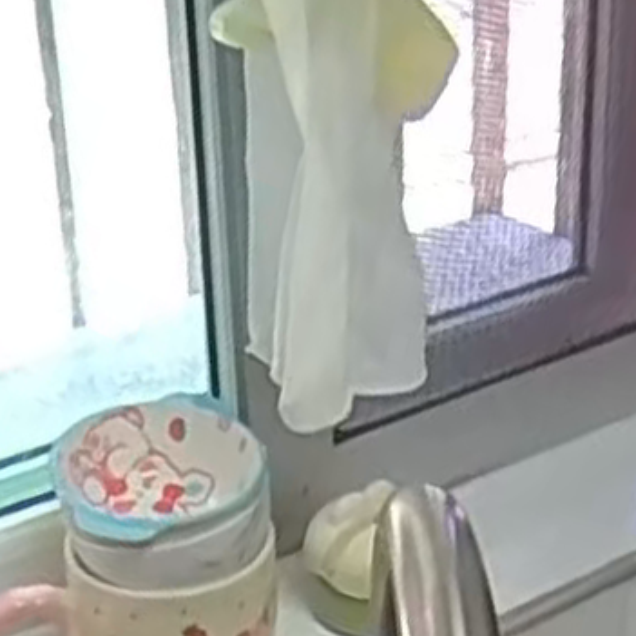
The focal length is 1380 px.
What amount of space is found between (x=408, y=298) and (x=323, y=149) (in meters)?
0.09

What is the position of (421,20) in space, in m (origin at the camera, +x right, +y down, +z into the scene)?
(0.038, -0.110, 0.522)

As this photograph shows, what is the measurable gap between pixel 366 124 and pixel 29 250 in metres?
0.69

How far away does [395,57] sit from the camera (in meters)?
0.51

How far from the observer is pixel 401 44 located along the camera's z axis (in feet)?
1.69

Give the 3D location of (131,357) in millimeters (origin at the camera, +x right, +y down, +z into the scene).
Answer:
(-151, 32, 1113)

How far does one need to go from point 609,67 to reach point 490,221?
517 mm

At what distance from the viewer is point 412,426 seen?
29.42 inches

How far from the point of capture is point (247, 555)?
0.58m

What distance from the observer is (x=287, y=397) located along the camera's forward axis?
1.691ft

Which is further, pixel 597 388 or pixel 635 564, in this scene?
pixel 597 388

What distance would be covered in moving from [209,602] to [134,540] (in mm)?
46

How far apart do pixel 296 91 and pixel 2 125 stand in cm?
67.8

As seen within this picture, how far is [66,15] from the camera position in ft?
3.72

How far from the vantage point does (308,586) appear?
2.161 ft

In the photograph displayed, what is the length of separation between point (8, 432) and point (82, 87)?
0.990ft

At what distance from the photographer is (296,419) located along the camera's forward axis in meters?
0.52

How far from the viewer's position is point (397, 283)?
0.56 m

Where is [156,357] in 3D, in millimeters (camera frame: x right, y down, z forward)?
(-131, 32, 1112)
